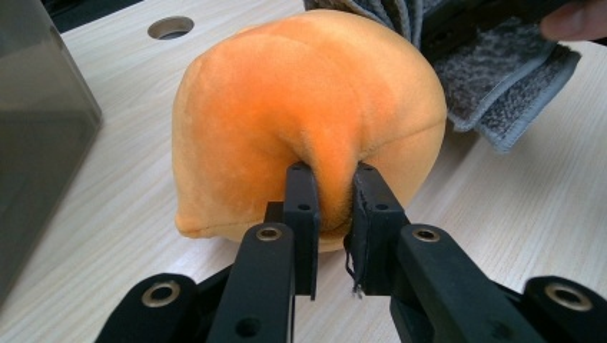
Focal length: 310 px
**Question:** please estimate depth for the grey towel at (494,79)
Reply in plain English.
**Answer:** About 152 millimetres from the camera.

**Question:** please estimate depth for the point at (491,95)
Reply in plain English.
**Answer:** About 151 millimetres from the camera.

**Question:** please estimate depth for the orange plush ball at (301,113)
Reply in plain English.
**Answer:** About 91 millimetres from the camera.

